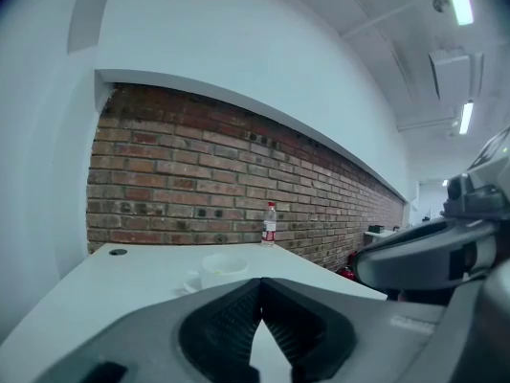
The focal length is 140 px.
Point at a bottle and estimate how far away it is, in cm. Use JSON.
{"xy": [268, 236], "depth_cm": 69.0}
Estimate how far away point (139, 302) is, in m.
0.223
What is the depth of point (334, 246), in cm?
114.6
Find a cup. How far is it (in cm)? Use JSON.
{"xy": [221, 268], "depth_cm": 33.0}
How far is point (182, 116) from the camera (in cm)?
53.1
